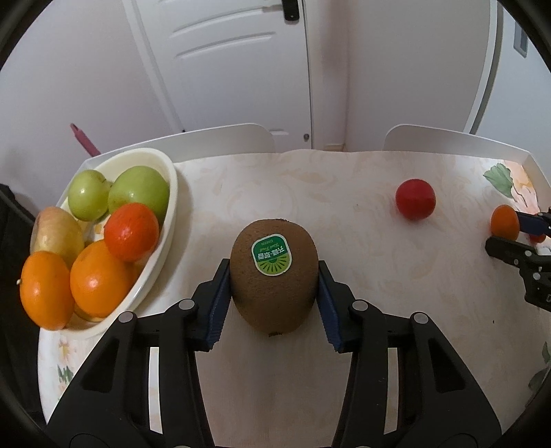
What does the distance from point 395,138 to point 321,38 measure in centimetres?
85.8

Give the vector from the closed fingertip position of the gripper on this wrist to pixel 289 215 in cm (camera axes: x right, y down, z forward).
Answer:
(1.1, -3.1, 2.2)

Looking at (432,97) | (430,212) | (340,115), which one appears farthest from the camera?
(340,115)

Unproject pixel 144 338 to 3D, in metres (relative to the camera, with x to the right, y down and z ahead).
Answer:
(-0.049, 0.048, 0.058)

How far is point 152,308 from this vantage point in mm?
121

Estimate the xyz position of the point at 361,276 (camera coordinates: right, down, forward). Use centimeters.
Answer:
(5.4, 4.1, 12.0)

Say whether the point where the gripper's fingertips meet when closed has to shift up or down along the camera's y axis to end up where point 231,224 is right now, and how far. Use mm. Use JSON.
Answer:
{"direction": "up", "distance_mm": 25}

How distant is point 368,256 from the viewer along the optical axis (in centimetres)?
12.7

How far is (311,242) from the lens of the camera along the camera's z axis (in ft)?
0.346

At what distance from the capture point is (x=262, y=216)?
0.511 ft

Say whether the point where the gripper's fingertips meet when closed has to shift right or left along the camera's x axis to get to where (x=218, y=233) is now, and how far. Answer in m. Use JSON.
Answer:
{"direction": "left", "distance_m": 0.041}

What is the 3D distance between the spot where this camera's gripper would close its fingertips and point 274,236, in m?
0.039

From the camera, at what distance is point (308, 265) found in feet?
0.311

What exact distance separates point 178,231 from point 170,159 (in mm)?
88

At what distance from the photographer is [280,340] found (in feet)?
0.341

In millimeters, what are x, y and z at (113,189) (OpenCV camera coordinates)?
(-119, -16, 124)

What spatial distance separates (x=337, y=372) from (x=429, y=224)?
12.4cm

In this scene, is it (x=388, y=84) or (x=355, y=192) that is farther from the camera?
(x=388, y=84)

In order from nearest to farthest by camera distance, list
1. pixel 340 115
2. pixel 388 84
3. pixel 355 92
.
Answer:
1. pixel 388 84
2. pixel 355 92
3. pixel 340 115

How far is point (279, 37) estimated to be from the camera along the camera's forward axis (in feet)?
2.261

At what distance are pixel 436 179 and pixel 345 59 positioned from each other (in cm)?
90.5

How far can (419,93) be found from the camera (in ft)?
1.013

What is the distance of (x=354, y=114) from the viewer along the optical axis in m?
0.851

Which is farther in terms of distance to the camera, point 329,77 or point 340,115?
point 340,115

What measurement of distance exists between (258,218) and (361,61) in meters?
0.796

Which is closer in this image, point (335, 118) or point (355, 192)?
point (355, 192)

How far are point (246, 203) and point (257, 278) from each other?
85 mm
